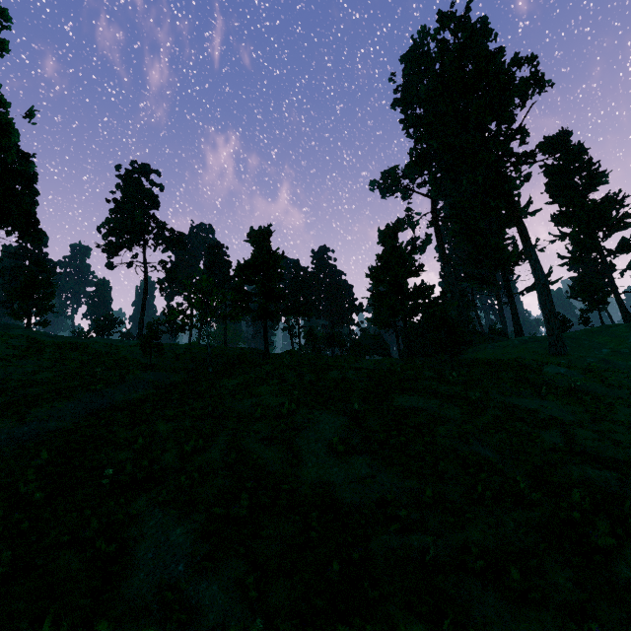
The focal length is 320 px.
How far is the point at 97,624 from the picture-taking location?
215 inches

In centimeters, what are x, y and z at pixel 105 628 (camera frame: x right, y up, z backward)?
(-362, -538, -543)

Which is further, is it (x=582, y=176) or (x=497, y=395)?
(x=582, y=176)

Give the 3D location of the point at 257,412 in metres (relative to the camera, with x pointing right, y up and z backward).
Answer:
(-2.46, -4.15, -13.47)

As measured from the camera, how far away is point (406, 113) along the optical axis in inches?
2291

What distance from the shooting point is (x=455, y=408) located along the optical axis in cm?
1590

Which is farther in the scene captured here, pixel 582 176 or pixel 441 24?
pixel 582 176

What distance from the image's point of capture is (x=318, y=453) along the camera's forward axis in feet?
36.2

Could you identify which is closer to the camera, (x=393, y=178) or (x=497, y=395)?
(x=497, y=395)

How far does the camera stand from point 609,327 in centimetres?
4500

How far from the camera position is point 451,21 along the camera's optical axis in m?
40.8

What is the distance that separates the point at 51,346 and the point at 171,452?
2395 cm

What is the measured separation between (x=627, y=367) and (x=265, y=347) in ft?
110

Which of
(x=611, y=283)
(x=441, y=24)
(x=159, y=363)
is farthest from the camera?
(x=611, y=283)

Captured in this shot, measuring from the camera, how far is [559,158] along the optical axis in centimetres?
6141

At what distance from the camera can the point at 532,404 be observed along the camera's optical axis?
58.0ft

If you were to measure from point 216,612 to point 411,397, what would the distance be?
1273cm

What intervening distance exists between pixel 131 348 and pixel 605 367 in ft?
147

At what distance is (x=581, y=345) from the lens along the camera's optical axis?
38.3m

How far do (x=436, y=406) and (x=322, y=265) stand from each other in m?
59.4

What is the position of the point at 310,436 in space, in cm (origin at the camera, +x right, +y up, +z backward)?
(-20, -456, -1191)

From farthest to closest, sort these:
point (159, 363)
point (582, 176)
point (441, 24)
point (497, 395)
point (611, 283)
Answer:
1. point (582, 176)
2. point (611, 283)
3. point (441, 24)
4. point (159, 363)
5. point (497, 395)

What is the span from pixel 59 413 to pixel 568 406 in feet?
90.7
